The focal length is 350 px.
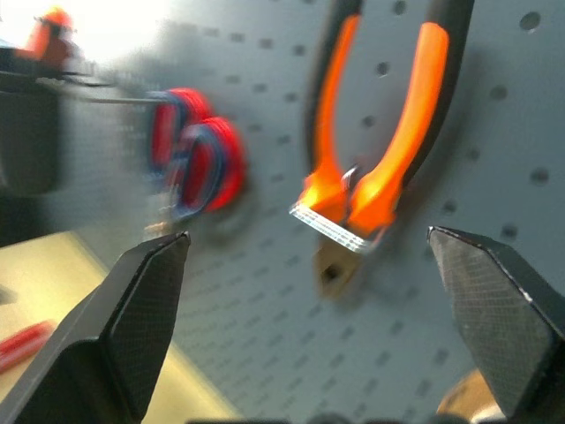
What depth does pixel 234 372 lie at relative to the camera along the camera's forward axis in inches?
13.11

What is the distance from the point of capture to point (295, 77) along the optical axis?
0.634 ft

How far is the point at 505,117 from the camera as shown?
0.437 feet

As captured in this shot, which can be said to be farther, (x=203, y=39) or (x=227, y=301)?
(x=227, y=301)

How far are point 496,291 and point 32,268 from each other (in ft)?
1.955

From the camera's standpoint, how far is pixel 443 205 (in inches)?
6.20

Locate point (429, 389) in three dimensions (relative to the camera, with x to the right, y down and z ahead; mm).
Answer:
(84, 99, 191)

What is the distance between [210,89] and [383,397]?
0.232 m

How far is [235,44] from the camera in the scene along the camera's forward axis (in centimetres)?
21.6

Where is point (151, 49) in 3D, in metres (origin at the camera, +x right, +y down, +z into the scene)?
(-0.102, -0.130, 0.277)

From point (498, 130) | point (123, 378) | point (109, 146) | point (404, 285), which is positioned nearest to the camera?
point (123, 378)

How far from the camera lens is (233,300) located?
0.300 m

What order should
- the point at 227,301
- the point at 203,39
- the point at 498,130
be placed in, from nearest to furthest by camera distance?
the point at 498,130
the point at 203,39
the point at 227,301

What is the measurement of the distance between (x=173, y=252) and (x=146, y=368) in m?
0.029

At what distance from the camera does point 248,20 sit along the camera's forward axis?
20.5 centimetres

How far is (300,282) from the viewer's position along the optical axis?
0.775 ft

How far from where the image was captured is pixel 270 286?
10.22 inches

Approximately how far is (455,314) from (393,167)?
0.227 ft

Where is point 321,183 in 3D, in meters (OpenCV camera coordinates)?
(0.019, -0.012, 0.153)

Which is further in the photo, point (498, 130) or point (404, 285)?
point (404, 285)

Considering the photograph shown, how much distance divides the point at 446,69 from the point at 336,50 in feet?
0.129

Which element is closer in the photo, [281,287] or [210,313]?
[281,287]

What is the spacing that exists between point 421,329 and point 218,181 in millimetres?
151
